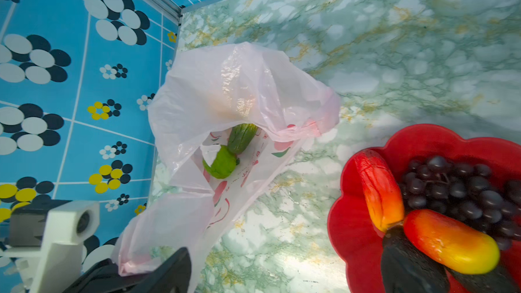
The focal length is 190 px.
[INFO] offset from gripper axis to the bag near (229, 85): 8 centimeters to the left, 4 centimeters up
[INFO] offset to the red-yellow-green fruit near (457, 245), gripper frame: 18 centimeters to the right, 8 centimeters down, 7 centimeters forward
